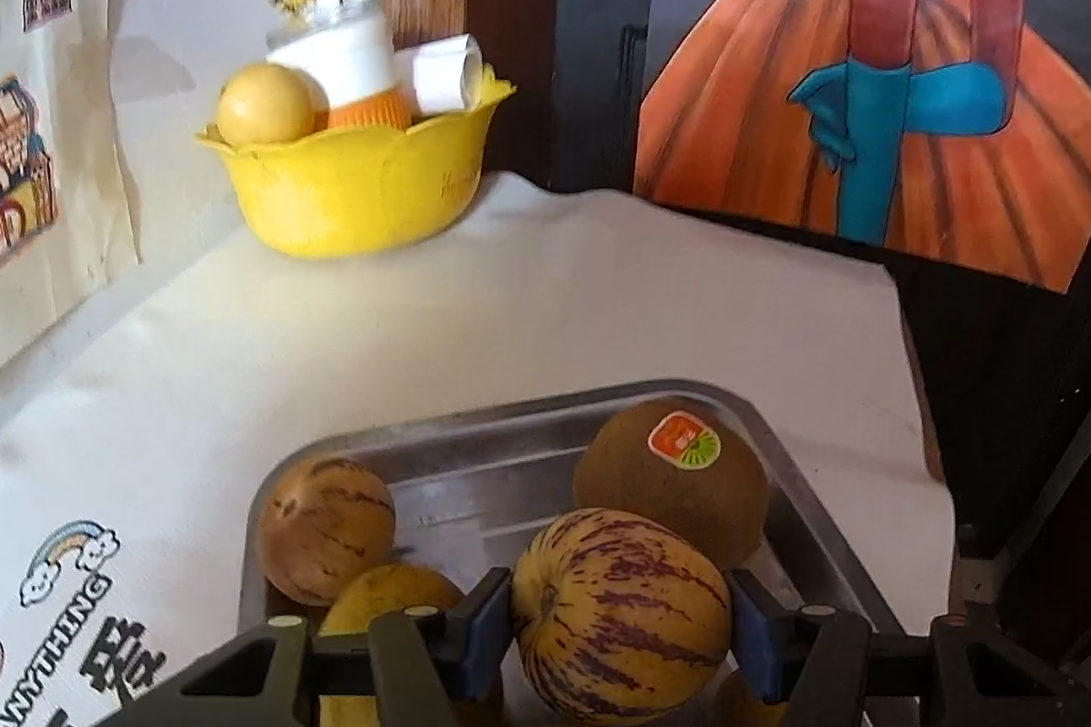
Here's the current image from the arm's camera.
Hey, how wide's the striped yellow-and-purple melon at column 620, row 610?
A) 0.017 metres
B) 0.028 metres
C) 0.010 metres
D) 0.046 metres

D

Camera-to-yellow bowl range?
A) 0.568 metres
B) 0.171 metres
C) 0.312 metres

C

